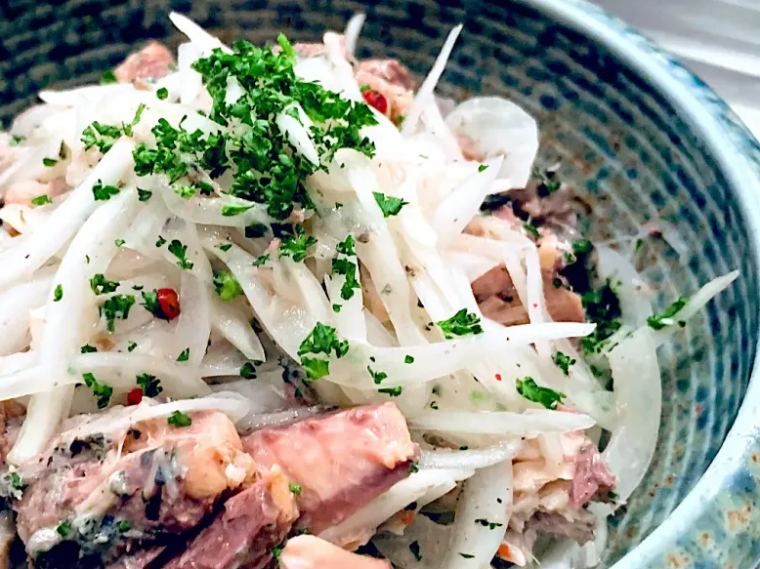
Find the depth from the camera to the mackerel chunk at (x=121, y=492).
180 millimetres
